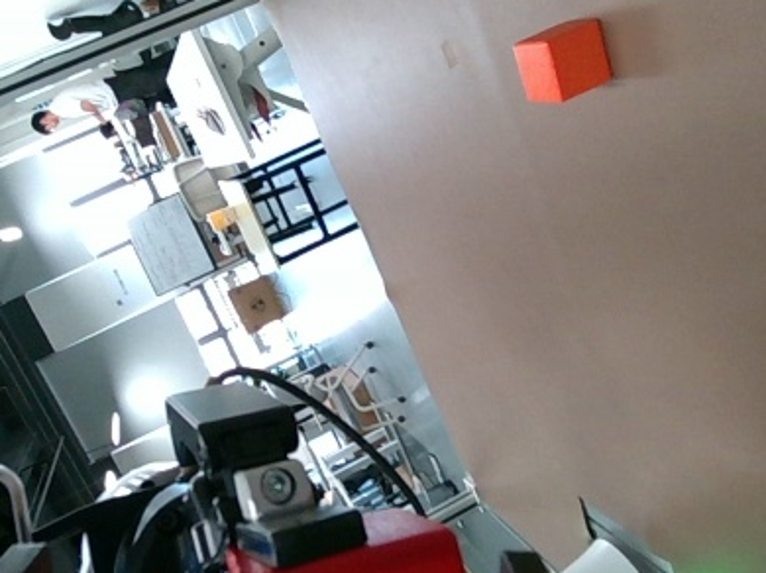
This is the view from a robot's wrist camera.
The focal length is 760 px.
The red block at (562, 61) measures 6.5 cm across.
